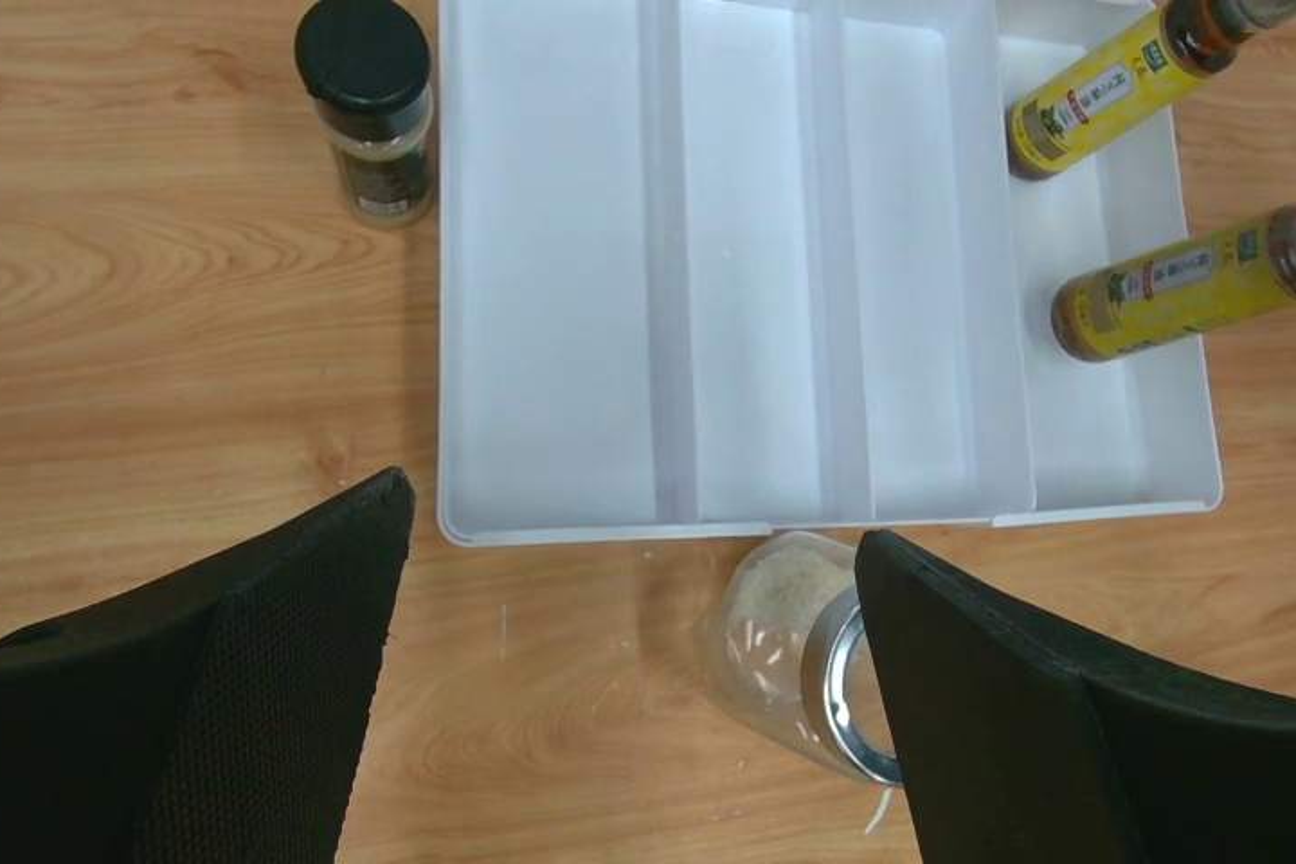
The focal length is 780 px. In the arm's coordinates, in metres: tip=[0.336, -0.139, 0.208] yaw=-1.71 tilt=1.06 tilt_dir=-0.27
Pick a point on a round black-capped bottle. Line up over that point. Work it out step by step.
Round black-capped bottle: pixel (364, 45)
Going straight down, the gripper lands at: (531, 558)
Gap right in the picture ≈ -0.070 m
Gap up in the picture ≈ 0.153 m
Picture right, in the arm's axes = (cos(yaw), sin(yaw)) = (cos(-1.71), sin(-1.71)) = (-0.139, -0.990)
Picture up, in the arm's axes = (-sin(yaw), cos(yaw)) = (0.990, -0.139)
Move = gap right × picture right + gap up × picture up = -0.070 × (-0.139, -0.990) + 0.153 × (0.990, -0.139) = (0.161, 0.048) m
New position = tip + move = (0.336, -0.139) + (0.161, 0.048) = (0.497, -0.091) m
Length of the move = √(0.161² + 0.048²) = 0.168 m
Lined up before the move (within 0.02 m)? 0.168 ≥ 0.02, so no
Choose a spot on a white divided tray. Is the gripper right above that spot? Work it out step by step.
White divided tray: pixel (756, 260)
Going straight down, the gripper lands at: (531, 558)
Gap right in the picture ≈ 0.101 m
Gap up in the picture ≈ 0.144 m
Picture right, in the arm's axes = (cos(yaw), sin(yaw)) = (cos(-1.71), sin(-1.71)) = (-0.139, -0.990)
Picture up, in the arm's axes = (-sin(yaw), cos(yaw)) = (0.990, -0.139)
Move = gap right × picture right + gap up × picture up = 0.101 × (-0.139, -0.990) + 0.144 × (0.990, -0.139) = (0.129, -0.120) m
New position = tip + move = (0.336, -0.139) + (0.129, -0.120) = (0.465, -0.259) m
Length of the move = √(0.129² + (-0.120)²) = 0.176 m
Lined up (within 0.02 m)? 0.176 ≥ 0.02, so no
